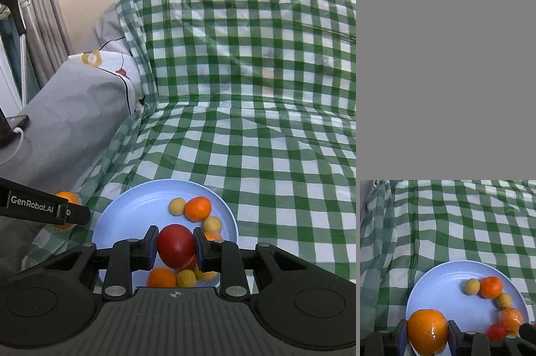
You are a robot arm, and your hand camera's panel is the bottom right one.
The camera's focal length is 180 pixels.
- I'm curious how wide the yellow fruit at 472,287 is.
a. 0.037 m
b. 0.026 m
c. 0.053 m
- b. 0.026 m
- Which has more distance from the camera: the wrapped orange fruit at 511,318 or the blue plate at 441,280?
a. the wrapped orange fruit
b. the blue plate
- b. the blue plate
